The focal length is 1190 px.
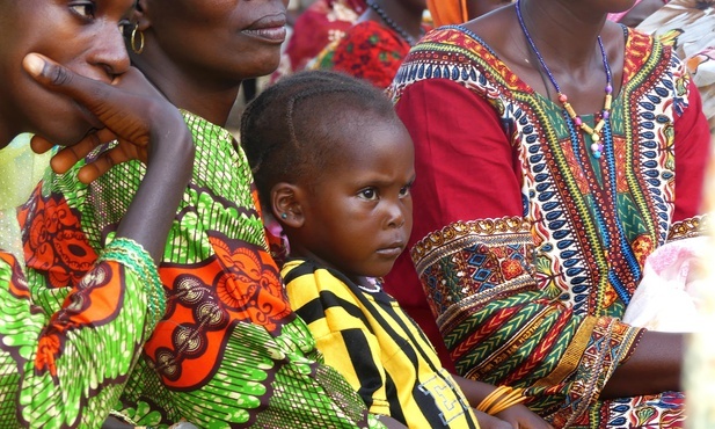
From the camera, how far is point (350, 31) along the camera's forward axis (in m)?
6.26

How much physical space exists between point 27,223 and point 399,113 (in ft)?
3.67

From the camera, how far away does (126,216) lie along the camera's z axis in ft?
6.68

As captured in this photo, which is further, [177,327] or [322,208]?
[322,208]

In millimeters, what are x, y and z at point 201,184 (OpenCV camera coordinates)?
(-306, -58, 2324)

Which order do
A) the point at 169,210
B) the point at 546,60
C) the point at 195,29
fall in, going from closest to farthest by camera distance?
the point at 169,210, the point at 195,29, the point at 546,60

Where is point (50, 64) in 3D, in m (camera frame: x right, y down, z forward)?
(-0.53, -0.26, 2.03)

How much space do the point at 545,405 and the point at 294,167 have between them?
0.89 m

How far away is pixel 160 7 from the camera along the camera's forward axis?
2.63 meters

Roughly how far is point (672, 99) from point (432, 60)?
756 mm

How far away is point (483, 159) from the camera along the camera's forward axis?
3064 millimetres

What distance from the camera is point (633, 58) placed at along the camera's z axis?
3525mm

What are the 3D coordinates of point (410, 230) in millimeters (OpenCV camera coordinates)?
(131, 38, 2912)

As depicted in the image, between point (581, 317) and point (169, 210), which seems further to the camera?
point (581, 317)

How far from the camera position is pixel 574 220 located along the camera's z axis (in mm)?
3174

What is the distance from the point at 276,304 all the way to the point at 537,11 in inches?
57.0

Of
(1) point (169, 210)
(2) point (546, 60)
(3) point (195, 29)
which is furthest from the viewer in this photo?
(2) point (546, 60)

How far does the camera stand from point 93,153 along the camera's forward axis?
2455 millimetres

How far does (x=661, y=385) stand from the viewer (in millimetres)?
2979

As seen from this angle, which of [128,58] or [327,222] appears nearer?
[128,58]

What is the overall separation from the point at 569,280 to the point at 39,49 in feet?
5.41

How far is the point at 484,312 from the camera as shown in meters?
2.97

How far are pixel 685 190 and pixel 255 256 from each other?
1.62 m
